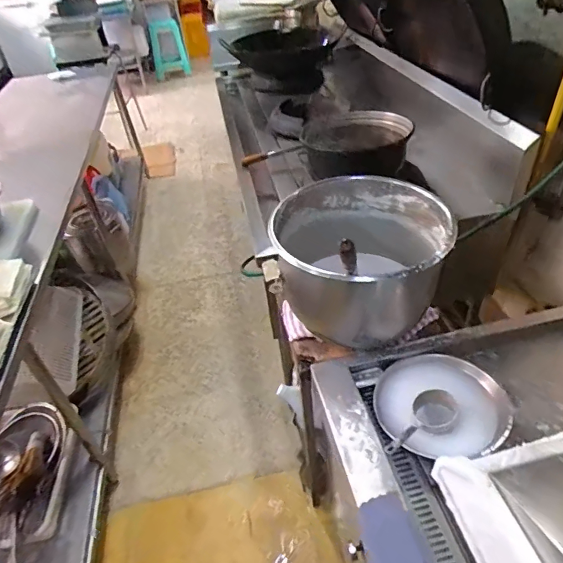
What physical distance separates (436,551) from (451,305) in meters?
1.352

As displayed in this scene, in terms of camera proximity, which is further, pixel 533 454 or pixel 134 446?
pixel 134 446

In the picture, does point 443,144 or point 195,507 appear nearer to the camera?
point 195,507

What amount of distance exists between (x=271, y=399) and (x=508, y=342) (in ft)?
3.821

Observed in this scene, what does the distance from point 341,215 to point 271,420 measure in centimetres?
109.1

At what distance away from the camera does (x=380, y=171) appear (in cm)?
140.9

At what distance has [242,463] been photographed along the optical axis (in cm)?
176.9

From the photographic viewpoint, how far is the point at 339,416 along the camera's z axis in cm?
87.2

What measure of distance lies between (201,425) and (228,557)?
21.71 inches

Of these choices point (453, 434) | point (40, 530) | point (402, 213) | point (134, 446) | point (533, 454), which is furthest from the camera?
point (134, 446)

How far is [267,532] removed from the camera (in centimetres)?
154.6

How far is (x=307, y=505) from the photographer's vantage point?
1.574 metres

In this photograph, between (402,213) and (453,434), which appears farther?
(402,213)

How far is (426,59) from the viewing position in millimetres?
2136

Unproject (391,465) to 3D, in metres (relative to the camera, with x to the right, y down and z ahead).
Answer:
(0.206, 0.344, 0.824)

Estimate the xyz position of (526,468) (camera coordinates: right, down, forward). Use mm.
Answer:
(387, 295, 695)

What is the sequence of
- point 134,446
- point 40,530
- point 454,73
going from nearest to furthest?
point 40,530, point 134,446, point 454,73

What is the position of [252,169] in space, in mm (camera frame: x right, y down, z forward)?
(-126, -495, 1943)

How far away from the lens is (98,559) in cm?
136.9

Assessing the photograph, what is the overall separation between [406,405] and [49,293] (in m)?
1.366

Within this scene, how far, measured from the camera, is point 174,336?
243.7 centimetres

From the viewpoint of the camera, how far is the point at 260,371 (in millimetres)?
2043

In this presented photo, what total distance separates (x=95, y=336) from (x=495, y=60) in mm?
1839
